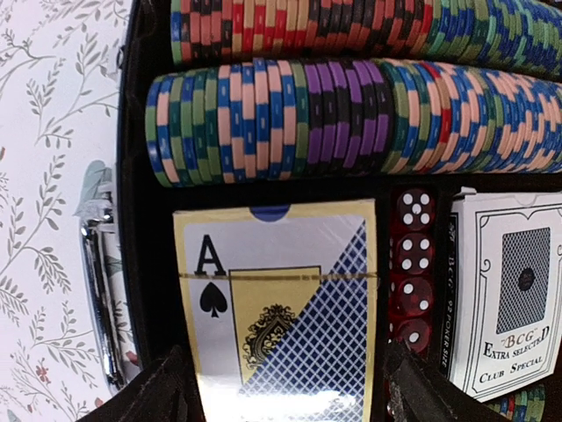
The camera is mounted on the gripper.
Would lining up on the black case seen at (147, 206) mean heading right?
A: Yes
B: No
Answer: B
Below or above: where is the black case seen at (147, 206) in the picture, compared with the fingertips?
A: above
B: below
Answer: A
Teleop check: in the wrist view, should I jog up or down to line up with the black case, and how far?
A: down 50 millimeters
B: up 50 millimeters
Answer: B
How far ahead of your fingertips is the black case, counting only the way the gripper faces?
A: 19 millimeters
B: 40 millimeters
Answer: A
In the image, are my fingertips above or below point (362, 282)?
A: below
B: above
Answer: A
